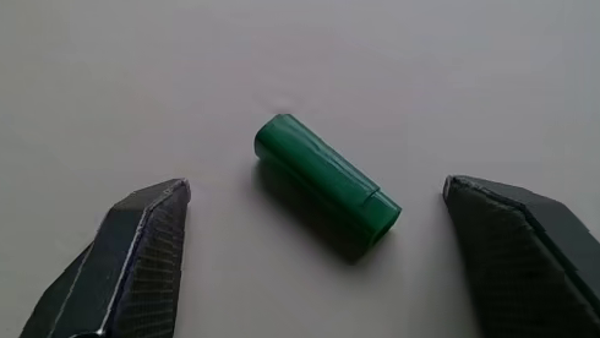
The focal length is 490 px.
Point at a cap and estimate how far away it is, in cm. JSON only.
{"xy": [325, 180], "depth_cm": 9.3}
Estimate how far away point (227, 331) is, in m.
0.093
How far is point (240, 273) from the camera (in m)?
0.099
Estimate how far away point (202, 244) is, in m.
0.102
